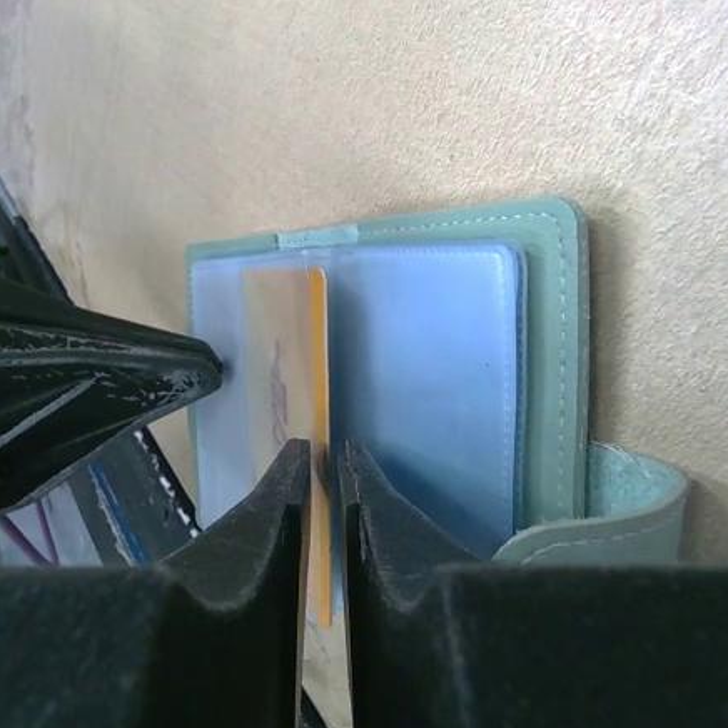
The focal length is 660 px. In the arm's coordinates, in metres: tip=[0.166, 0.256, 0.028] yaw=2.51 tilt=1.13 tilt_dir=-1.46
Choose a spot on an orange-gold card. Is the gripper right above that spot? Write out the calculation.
Orange-gold card: at (286, 301)
Going straight down, the gripper lands at: (387, 438)
Gap right in the picture: about -0.026 m
Gap up in the picture: about 0.033 m
Picture right, in the arm's axes = (cos(yaw), sin(yaw)) = (cos(2.51), sin(2.51)) = (-0.807, 0.590)
Picture up, in the arm's axes = (-sin(yaw), cos(yaw)) = (-0.590, -0.807)
Move = gap right * picture right + gap up * picture up = -0.026 * (-0.807, 0.590) + 0.033 * (-0.590, -0.807) = (0.002, -0.042) m
Goal = tip + move = (0.166, 0.256) + (0.002, -0.042) = (0.168, 0.214) m
Length of the move = sqrt(0.002^2 + (-0.042)^2) = 0.042 m
Lined up (within 0.02 m)? 0.042 >= 0.02, so no
